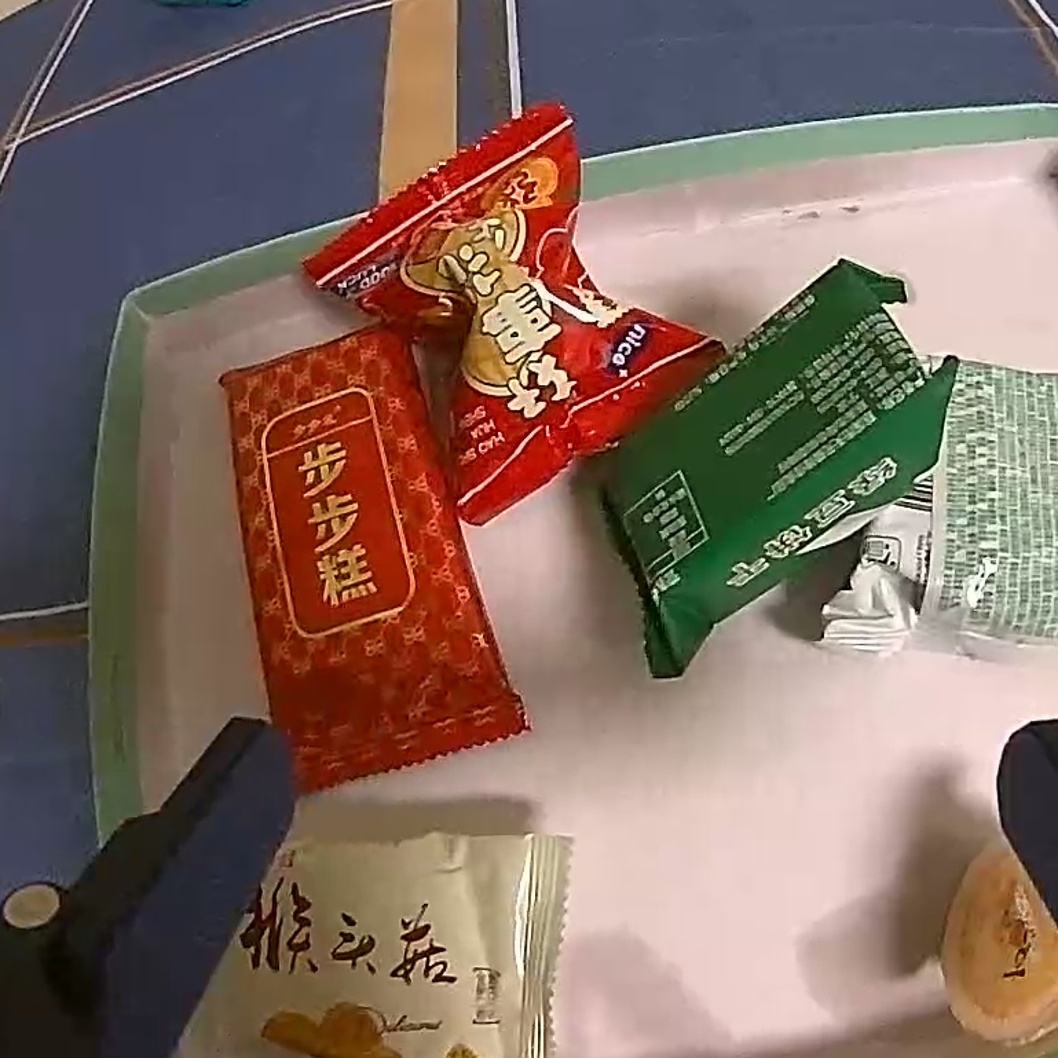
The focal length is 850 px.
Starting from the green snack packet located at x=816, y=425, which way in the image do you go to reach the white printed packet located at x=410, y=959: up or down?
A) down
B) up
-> A
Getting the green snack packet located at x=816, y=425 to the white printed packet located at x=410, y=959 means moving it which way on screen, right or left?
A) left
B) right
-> A
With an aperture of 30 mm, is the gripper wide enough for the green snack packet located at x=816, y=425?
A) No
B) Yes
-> A
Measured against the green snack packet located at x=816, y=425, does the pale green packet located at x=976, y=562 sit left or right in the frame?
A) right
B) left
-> A
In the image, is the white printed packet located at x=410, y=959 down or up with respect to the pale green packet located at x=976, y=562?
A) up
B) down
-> B
